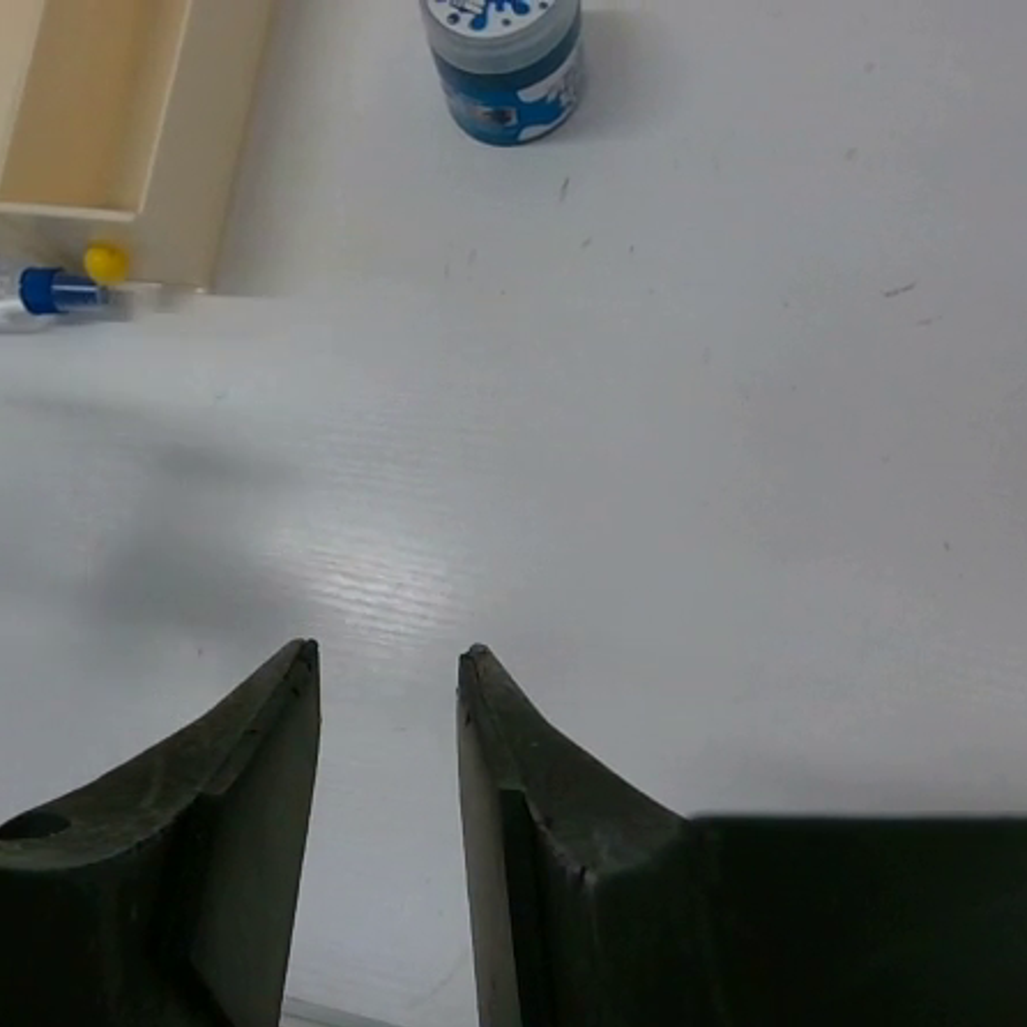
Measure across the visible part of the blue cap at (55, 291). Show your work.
Actual size ≈ 4.2 cm
Opposite edges: (19, 291), (107, 291)
Size in the image = 107 - 19 = 88 px
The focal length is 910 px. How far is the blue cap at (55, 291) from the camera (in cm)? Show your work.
Depth = focal length · actual size / size in the image = 910 · 4.2 / 88 = 43.4 cm
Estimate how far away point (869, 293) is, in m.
0.371
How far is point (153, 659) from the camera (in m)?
0.415
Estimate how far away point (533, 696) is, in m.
0.376
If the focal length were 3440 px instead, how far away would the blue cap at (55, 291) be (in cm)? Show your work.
Depth = focal length · actual size / size in the image = 3440 · 4.2 / 88 = 164.2 cm
